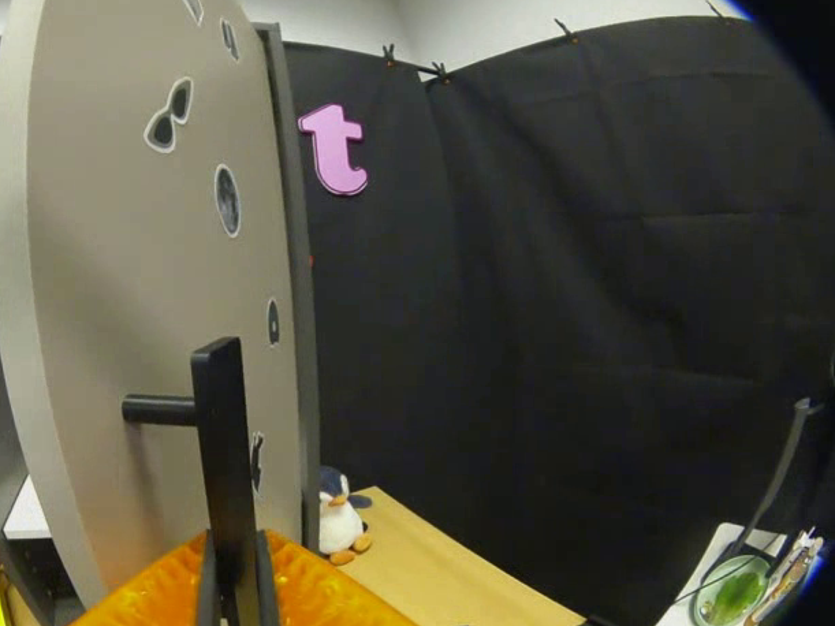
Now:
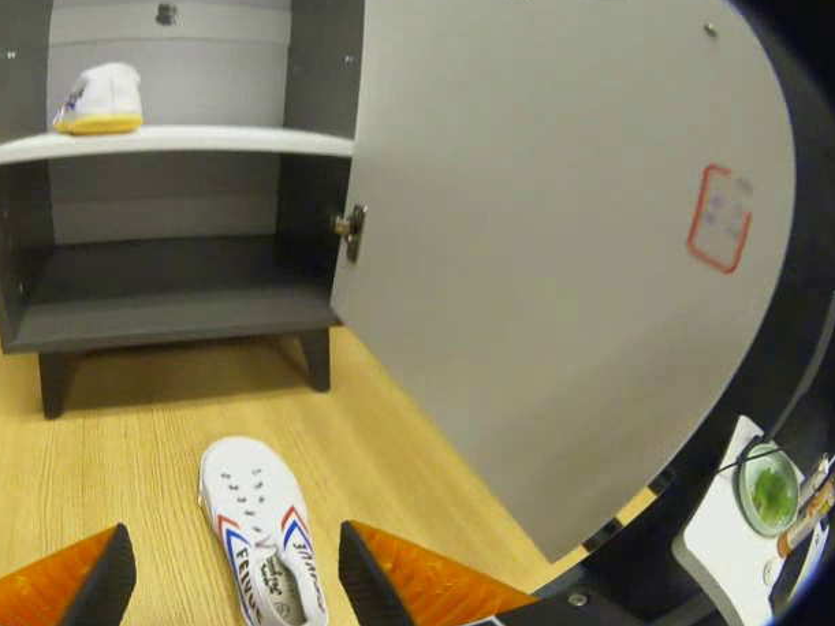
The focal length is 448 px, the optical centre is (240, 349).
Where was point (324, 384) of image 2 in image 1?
out of view
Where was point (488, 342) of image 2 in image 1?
out of view
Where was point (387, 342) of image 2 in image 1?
out of view
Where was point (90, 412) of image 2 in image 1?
out of view
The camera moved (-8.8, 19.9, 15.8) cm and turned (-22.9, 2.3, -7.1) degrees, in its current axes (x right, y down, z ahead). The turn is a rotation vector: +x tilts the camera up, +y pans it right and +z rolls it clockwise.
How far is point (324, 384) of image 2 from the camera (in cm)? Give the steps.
Same point in image 1: out of view, so can't triangulate
Estimated depth ≈ 56.3 cm
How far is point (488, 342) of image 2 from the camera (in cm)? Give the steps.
Same point in image 1: out of view, so can't triangulate
Estimated depth ≈ 28.0 cm
